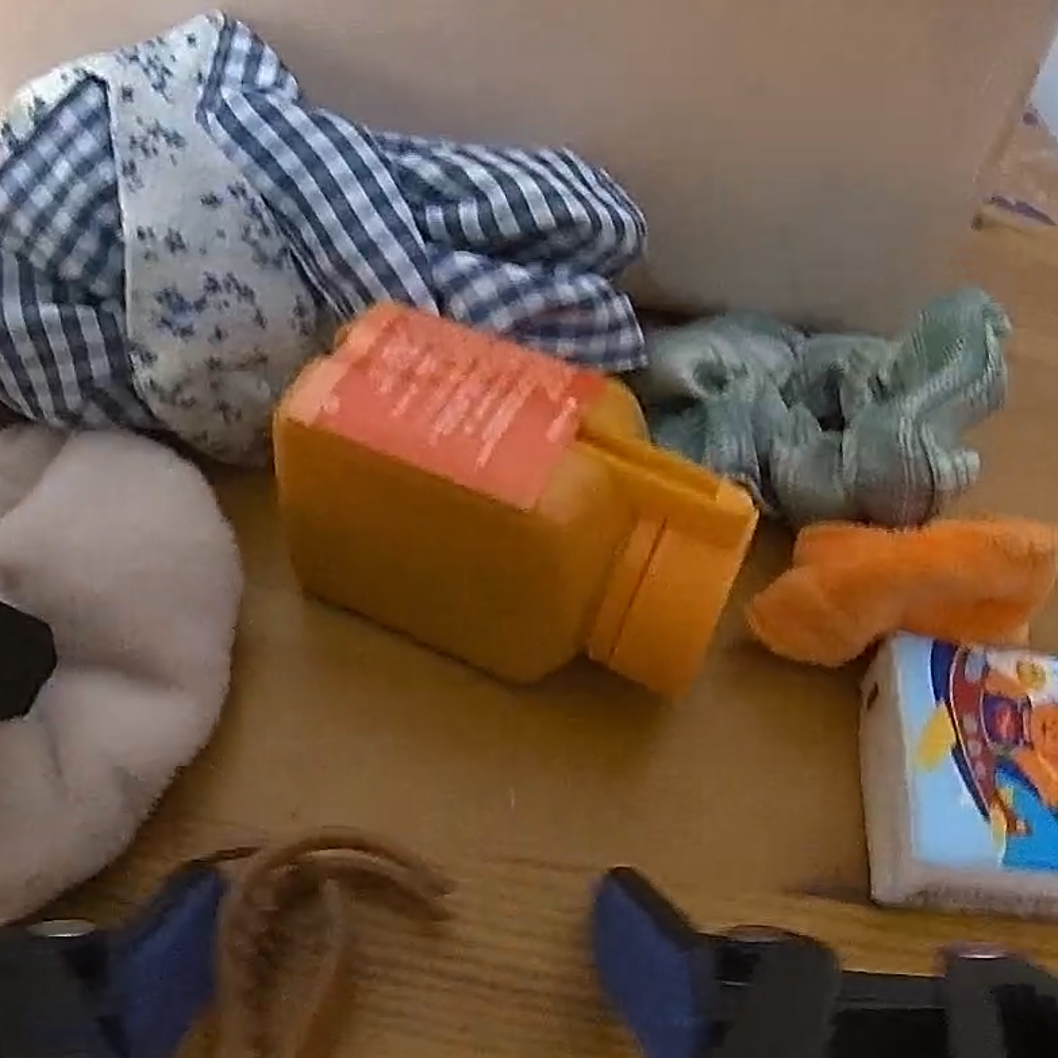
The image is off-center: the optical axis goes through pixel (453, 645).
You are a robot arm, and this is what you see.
What is the position of the orange bottle expressed in the camera frame? Axes: x right, y down, z forward. Answer in millimeters.

(8, -24, 152)

